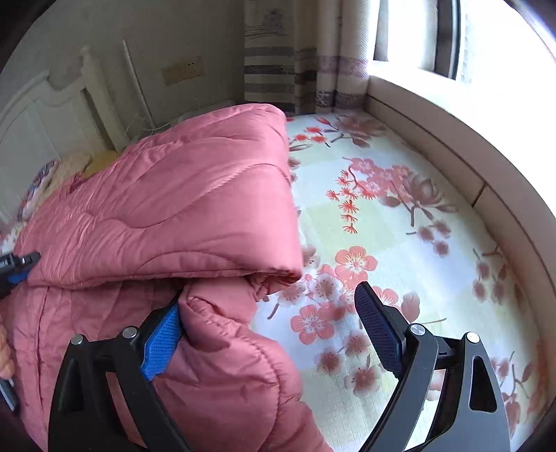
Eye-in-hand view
hey which is further back, the spot at (246, 195) or the spot at (339, 215)
Answer in JSON. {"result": "spot at (339, 215)"}
I want to know how far the spot at (371, 220) is from the spot at (339, 215). In cm, please. Answer in JSON. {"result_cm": 2.6}
So how far away from us is the spot at (234, 94) in this picture, in cm? Answer in JSON. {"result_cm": 78.7}
How far is the spot at (391, 85) from the spot at (246, 195), in cm? Answer in JSON. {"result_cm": 27.4}
Please tell me the depth of the spot at (247, 265) as seen from the camera. In cm, please. Answer in JSON. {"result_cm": 8.3}
The spot at (391, 85) is how far from the camera, in cm? Answer in JSON. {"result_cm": 21.4}
